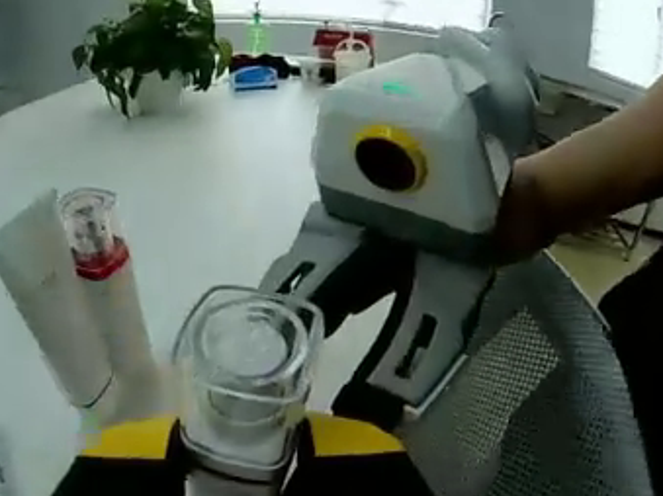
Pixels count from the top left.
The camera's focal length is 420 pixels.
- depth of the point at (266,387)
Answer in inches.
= 3.4
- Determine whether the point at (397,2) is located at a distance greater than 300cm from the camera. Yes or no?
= No.
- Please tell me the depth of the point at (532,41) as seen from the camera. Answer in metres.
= 1.955
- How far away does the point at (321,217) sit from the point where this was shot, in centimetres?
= 19.0
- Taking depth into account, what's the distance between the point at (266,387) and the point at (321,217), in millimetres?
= 113
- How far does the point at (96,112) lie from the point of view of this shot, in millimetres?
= 932
